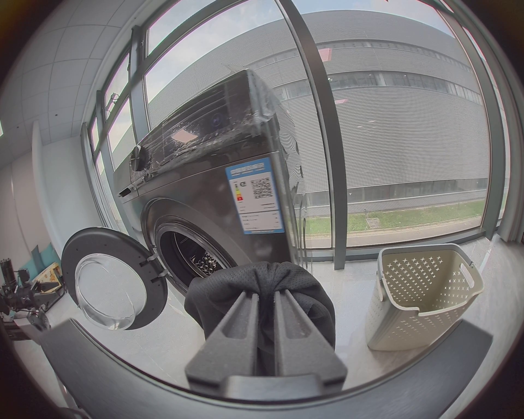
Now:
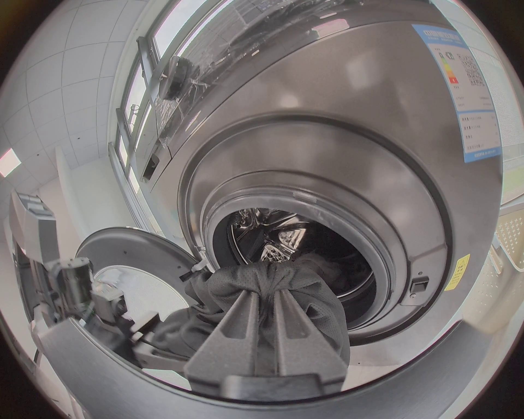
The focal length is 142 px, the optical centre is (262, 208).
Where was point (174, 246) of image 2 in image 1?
[137, 243]
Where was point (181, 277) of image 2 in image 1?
[140, 264]
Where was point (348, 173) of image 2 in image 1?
[203, 228]
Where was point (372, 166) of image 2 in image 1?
[209, 228]
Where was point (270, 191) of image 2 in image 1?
[180, 227]
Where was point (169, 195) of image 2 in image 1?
[136, 212]
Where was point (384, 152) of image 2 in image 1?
[211, 224]
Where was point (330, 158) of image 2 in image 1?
[196, 221]
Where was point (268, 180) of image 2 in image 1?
[179, 222]
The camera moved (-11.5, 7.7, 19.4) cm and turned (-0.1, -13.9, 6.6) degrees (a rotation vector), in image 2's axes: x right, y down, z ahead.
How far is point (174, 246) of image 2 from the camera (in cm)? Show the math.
In image 1: (137, 243)
Lens distortion: too large to triangulate
Depth by eye ≈ 28.4 cm
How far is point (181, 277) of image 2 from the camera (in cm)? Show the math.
In image 1: (140, 264)
Lens distortion: too large to triangulate
Depth by eye ≈ 27.5 cm
